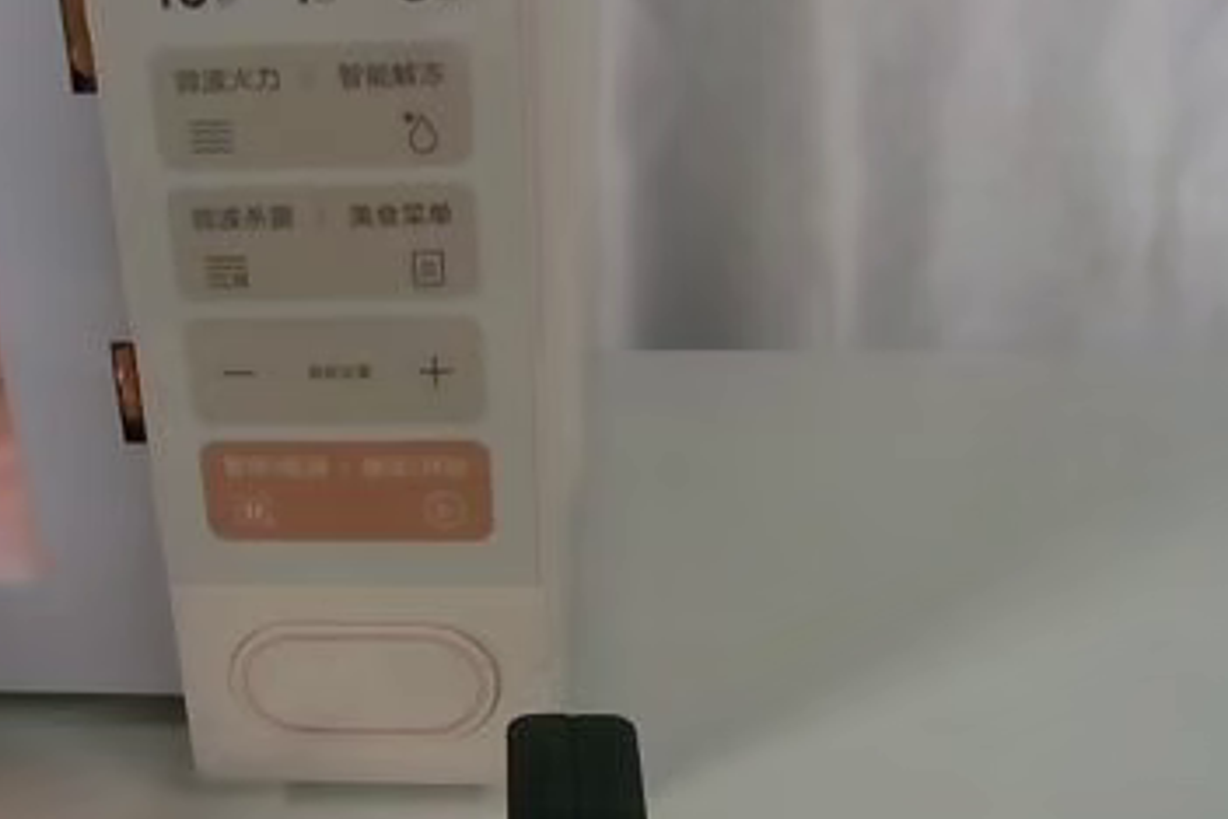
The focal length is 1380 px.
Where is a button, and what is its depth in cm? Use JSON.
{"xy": [313, 677], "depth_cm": 29.6}
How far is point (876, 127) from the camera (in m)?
0.590
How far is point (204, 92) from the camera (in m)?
0.252
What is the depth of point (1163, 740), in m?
0.331
